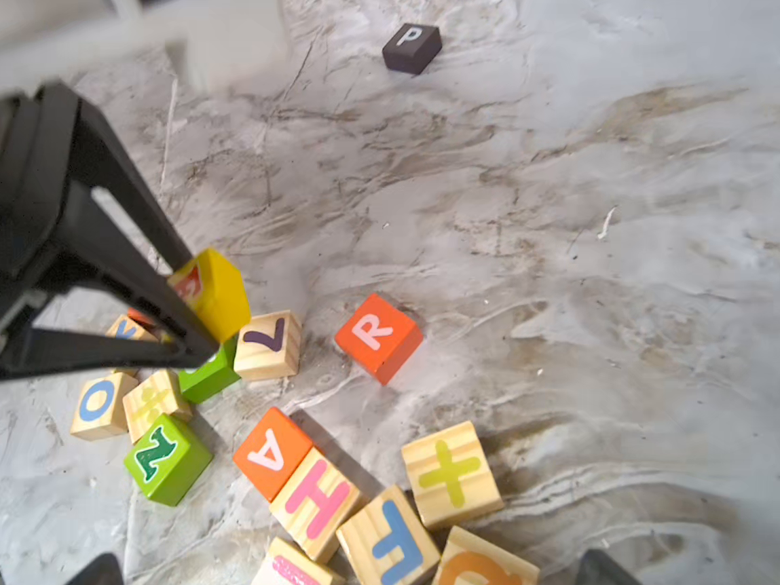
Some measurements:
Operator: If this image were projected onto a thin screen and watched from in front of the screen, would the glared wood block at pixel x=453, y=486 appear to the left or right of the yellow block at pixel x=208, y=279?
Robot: right
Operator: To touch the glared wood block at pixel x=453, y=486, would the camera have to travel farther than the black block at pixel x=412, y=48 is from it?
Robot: no
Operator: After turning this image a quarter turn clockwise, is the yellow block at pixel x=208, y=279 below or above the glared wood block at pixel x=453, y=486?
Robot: above
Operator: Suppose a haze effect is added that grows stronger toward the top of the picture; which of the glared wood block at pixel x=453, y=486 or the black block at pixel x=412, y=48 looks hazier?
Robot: the black block
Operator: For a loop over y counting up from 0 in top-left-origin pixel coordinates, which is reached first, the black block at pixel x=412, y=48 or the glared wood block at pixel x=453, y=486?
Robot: the black block
